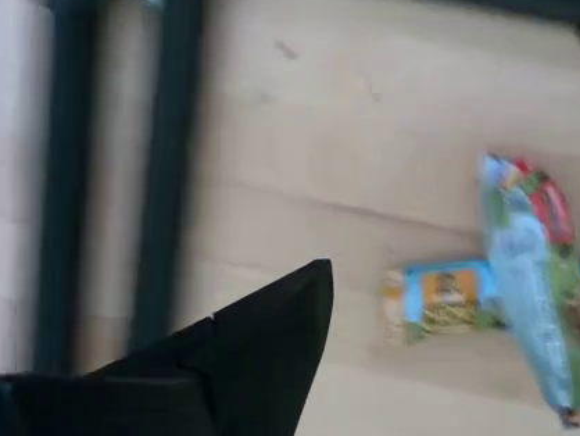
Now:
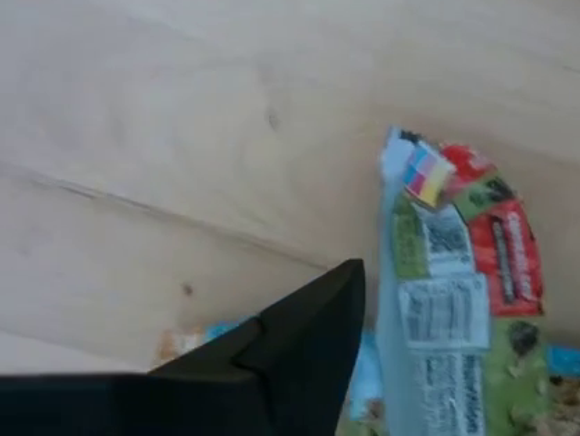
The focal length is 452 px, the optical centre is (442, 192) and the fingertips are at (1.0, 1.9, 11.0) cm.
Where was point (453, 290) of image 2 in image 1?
[526, 232]
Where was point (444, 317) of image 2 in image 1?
[523, 246]
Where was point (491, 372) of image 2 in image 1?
[551, 270]
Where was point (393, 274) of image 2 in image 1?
[492, 228]
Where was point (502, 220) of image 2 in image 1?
[546, 192]
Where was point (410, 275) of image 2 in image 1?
[501, 226]
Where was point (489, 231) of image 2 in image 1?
[540, 199]
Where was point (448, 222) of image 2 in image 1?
[518, 196]
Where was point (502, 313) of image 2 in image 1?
[553, 240]
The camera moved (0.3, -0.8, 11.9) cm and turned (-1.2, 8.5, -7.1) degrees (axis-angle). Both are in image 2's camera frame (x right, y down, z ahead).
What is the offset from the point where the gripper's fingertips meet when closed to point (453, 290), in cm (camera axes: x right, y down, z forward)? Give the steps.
Match in image 1: (526, 232)
Lens distortion: small
Corrected for the turn = (526, 232) rotated by (1.2, -8.5, 7.1) degrees = (453, 228)
Shift in y = 228 - 290 = -62 px
Pixels from centre = 228 - 192 = 36 px
Depth = (focal length × move down - pixels from centre × move ahead) / shift = (452 × (-0.8) - 36 × 11.9) / (-62) = (-361.6 - 428.4) / (-62) = -790 / (-62) = 12.7 cm
Right of the camera = (x - centre x) × depth / focal length = (453 - 442) × 12.7 / 452 = 0.3 cm
Down from the camera = (y - centre y) × depth / focal length = (290 - 192) × 12.7 / 452 = 2.8 cm
Offset = (right, down, depth) - fingertips = (0.3, 2.8, 12.7) - (1.0, 1.9, 11.0) = (-0.7, 0.9, 1.7) cm
Would the fingertips close on that exact spot? maybe
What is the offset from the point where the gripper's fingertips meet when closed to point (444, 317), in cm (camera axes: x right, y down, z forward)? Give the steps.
Match in image 1: (523, 246)
Lens distortion: small
Corrected for the turn = (523, 246) rotated by (1.2, -8.5, 7.1) degrees = (449, 241)
Shift in y = 241 - 317 = -76 px
Pixels from centre = 241 - 192 = 49 px
Depth = (focal length × move down - pixels from centre × move ahead) / shift = (452 × (-0.8) - 49 × 11.9) / (-76) = (-361.6 - 583.1) / (-76) = -944.7 / (-76) = 12.4 cm
Right of the camera = (x - centre x) × depth / focal length = (444 - 442) × 12.4 / 452 = 0.1 cm
Down from the camera = (y - centre y) × depth / focal length = (317 - 192) × 12.4 / 452 = 3.4 cm
Offset = (right, down, depth) - fingertips = (0.1, 3.4, 12.4) - (1.0, 1.9, 11.0) = (-0.9, 1.5, 1.4) cm
Would the fingertips close on that exact spot? no
